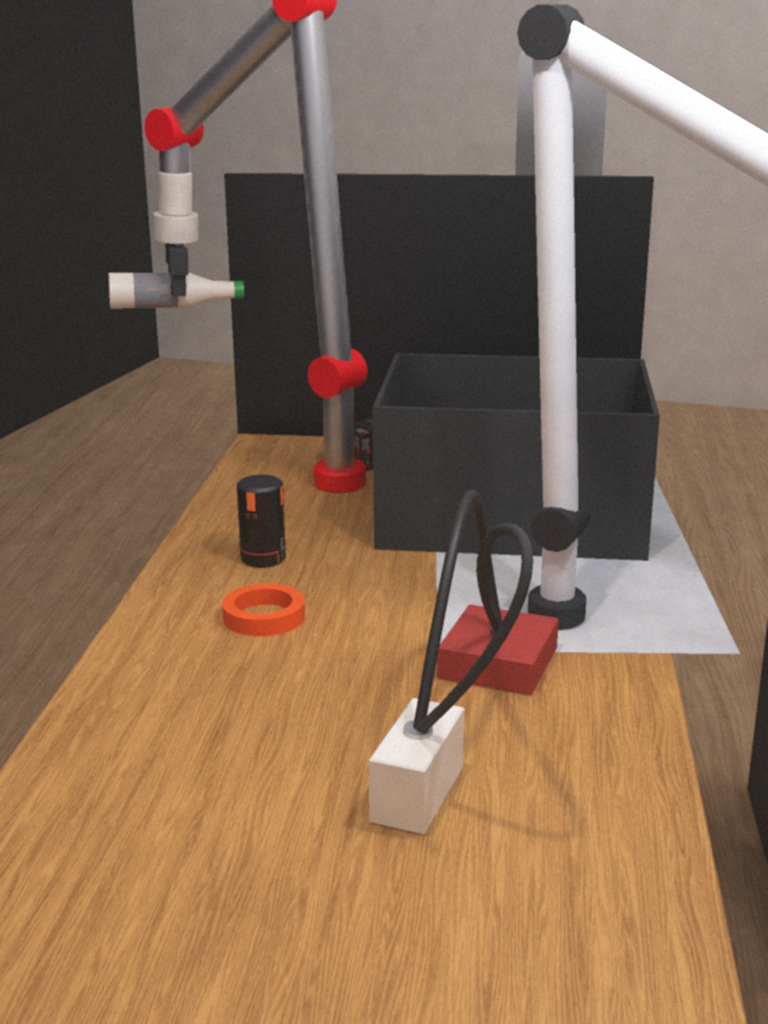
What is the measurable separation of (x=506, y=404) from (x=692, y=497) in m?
2.147

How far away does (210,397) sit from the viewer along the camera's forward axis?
16.800 ft

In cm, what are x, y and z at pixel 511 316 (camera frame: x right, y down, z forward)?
(23.0, -35.3, 226.3)

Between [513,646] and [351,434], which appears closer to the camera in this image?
[513,646]

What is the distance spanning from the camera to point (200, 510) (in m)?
2.009

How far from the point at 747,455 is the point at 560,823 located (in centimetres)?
340.9

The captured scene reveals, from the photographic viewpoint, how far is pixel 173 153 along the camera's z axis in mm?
2078

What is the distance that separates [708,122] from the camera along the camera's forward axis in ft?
4.351

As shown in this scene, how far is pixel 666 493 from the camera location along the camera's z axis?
4080 mm

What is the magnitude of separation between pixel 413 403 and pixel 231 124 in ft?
11.528

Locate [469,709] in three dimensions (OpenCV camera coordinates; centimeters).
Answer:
(9.8, 22.6, 143.5)

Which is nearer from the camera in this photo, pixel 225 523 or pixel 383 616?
pixel 383 616

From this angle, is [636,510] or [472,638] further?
[636,510]

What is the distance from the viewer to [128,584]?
11.359 feet

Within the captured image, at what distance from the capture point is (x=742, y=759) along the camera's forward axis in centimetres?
263.9

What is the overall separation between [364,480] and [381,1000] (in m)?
1.172

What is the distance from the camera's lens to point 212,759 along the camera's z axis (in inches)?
52.88
